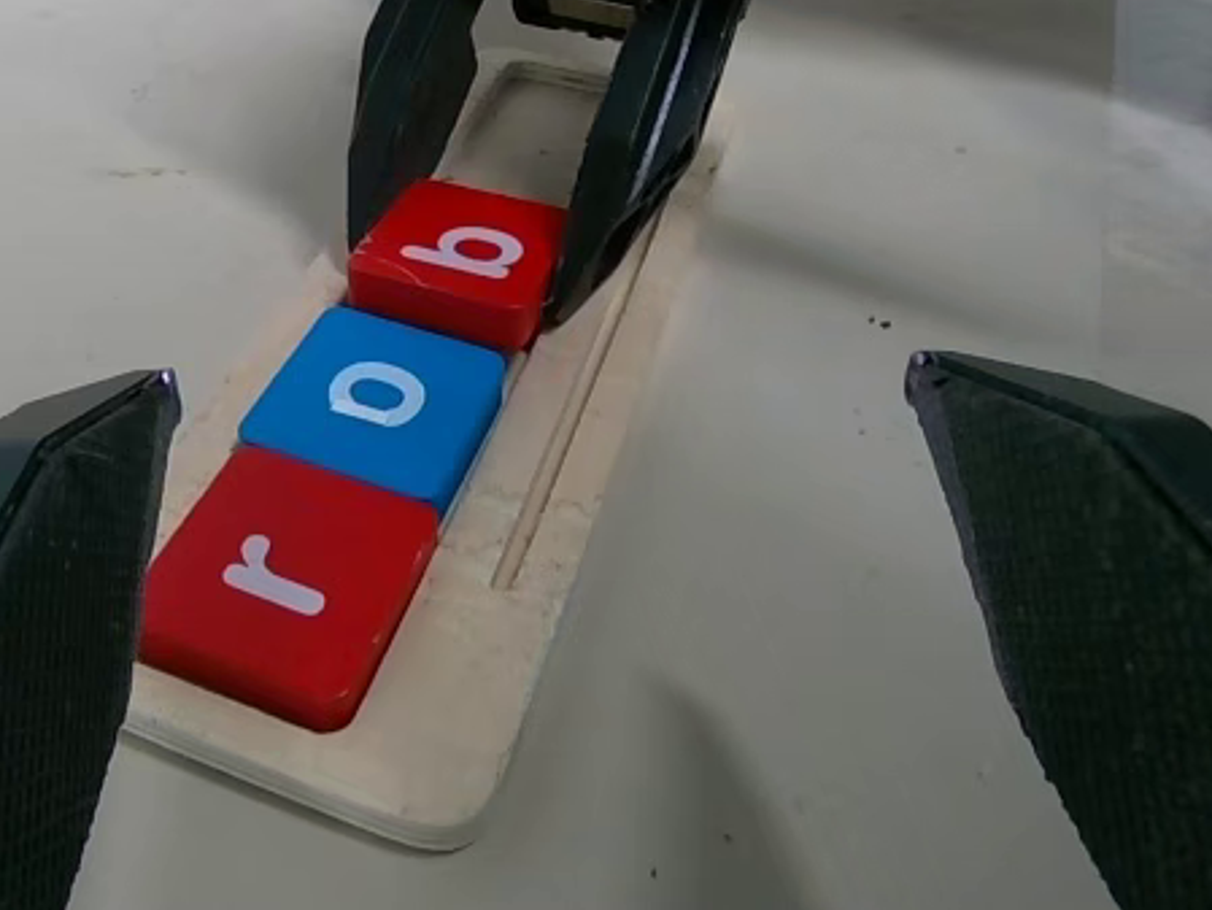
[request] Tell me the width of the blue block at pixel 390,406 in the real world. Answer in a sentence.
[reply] The blue block at pixel 390,406 is roughly 28 mm across.
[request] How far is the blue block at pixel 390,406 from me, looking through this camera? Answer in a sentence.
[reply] Relative to the camera, the blue block at pixel 390,406 sits at a depth of 139 mm.
